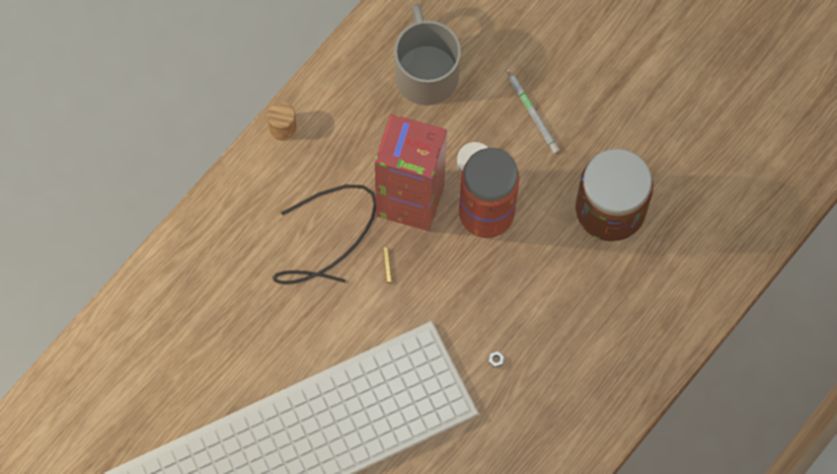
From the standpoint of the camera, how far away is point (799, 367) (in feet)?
12.220

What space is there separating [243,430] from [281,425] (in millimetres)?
46

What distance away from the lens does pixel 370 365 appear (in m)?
3.002

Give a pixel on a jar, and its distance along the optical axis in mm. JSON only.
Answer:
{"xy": [489, 193], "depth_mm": 2929}

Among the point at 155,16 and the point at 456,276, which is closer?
the point at 456,276

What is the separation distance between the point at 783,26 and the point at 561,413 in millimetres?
581

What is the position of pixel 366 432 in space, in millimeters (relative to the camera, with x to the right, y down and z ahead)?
(-62, 233, 2977)

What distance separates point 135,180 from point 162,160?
51 millimetres

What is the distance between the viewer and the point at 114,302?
3.041 m

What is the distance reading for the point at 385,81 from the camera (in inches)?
123.30

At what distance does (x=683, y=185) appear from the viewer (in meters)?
3.093

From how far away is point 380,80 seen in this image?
3.132 m

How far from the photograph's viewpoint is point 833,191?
3.092 metres

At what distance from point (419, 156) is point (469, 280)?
9.05 inches

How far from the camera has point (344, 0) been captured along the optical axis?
3.901 meters

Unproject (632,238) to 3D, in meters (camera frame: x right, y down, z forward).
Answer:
(0.263, 0.002, 3.071)

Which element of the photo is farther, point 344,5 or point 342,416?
point 344,5

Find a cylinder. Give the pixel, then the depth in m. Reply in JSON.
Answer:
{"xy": [281, 120], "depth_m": 3.063}
